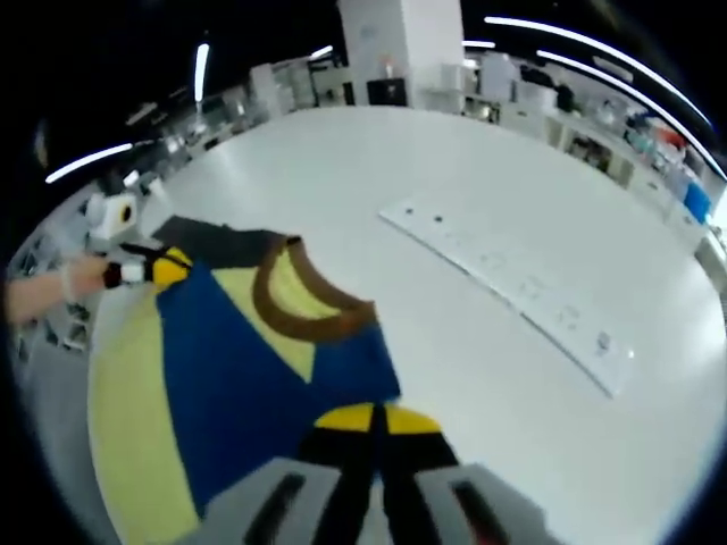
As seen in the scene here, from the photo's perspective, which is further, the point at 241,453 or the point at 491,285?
the point at 491,285

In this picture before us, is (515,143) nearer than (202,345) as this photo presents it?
No

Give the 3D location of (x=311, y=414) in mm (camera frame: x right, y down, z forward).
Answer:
(-39, 75, 132)

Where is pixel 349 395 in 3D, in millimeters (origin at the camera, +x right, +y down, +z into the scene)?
(-15, 63, 139)

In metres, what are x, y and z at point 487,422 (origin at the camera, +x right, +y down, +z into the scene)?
(0.070, 0.080, 0.120)

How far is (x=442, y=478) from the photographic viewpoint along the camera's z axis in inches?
2.09

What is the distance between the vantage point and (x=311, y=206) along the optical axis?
0.293 meters

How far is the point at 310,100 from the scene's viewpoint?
407.8 centimetres

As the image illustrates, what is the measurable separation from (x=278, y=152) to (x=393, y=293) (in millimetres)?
571

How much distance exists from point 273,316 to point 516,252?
9.08 inches

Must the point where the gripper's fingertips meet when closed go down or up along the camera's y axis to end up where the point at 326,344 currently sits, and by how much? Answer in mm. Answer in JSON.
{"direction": "up", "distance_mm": 20}

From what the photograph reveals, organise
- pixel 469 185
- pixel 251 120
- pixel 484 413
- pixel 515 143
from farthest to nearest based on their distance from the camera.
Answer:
pixel 251 120, pixel 515 143, pixel 469 185, pixel 484 413

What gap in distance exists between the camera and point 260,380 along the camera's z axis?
14.8cm

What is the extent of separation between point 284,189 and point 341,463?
0.389m

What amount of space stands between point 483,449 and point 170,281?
1.185 ft

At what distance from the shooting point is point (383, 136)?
0.473 meters

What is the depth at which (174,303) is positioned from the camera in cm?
20.8

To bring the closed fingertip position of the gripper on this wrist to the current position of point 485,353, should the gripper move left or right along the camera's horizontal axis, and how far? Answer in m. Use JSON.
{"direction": "right", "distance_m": 0.066}

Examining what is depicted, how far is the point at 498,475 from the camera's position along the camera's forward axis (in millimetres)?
97

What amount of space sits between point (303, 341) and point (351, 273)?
75 mm

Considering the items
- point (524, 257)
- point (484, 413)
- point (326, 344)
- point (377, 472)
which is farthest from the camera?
point (524, 257)

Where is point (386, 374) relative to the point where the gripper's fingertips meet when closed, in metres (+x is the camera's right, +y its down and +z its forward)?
(-0.003, -0.005, 0.017)

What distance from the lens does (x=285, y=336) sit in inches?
6.66

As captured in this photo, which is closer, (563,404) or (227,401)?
(563,404)

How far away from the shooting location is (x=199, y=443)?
11.6 cm

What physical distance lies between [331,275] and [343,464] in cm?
16.6

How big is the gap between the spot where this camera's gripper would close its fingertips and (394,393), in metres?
0.010
